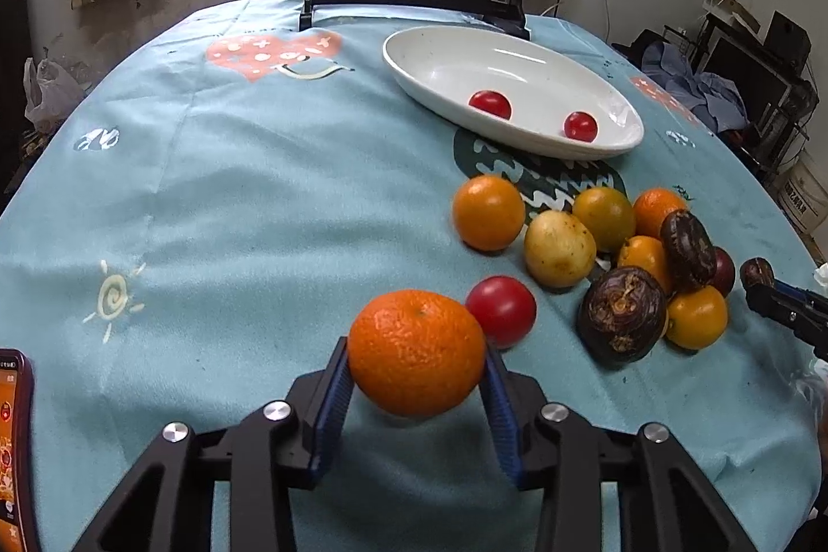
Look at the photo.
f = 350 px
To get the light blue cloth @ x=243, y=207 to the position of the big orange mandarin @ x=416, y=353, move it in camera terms 94 mm right, 53 mm down and 80 mm back.
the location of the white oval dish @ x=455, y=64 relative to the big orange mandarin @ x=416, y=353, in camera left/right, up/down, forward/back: 43 mm right, 232 mm up and 242 mm forward
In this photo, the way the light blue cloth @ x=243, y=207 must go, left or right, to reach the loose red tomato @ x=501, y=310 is right.
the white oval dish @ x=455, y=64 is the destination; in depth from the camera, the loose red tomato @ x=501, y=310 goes farther
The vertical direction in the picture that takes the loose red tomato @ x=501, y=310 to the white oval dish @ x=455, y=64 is up.
